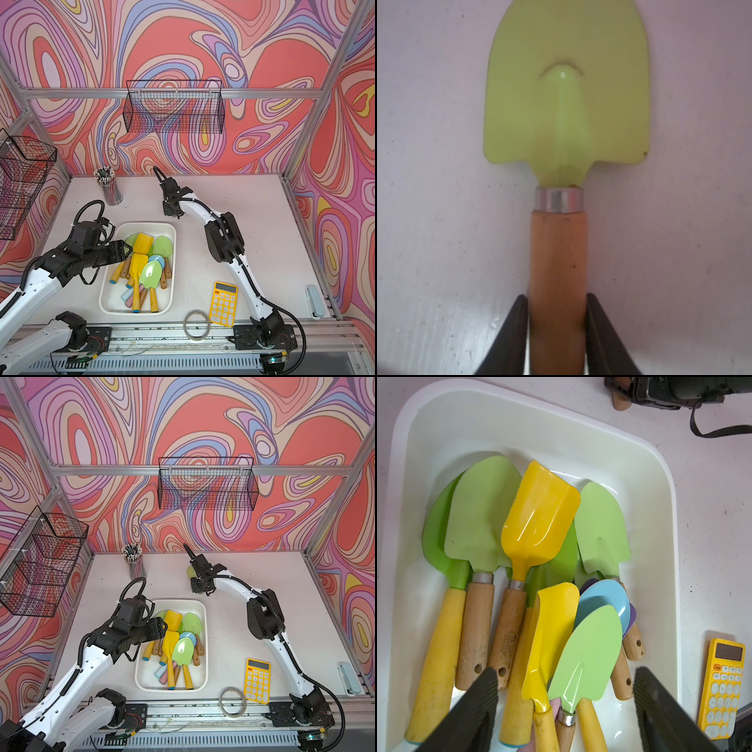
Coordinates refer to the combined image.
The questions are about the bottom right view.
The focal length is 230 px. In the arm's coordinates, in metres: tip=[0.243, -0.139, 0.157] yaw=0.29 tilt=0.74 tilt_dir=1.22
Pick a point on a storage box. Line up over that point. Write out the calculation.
Storage box: pixel (671, 528)
Going straight down, the gripper lands at: (500, 627)
Gap right in the picture ≈ 0.165 m
Gap up in the picture ≈ 0.087 m
Picture right, in the arm's axes = (cos(yaw), sin(yaw)) = (cos(0.29), sin(0.29)) = (0.958, 0.286)
Picture up, in the arm's axes = (-sin(yaw), cos(yaw)) = (-0.286, 0.958)
Move = gap right · picture right + gap up · picture up = 0.165 · (0.958, 0.286) + 0.087 · (-0.286, 0.958) = (0.133, 0.131) m
New position = tip + move = (0.243, -0.139) + (0.133, 0.131) = (0.376, -0.008) m
Distance to move = √(0.133² + 0.131²) = 0.187 m
Lined up already (within 0.02 m)? 0.187 ≥ 0.02, so no
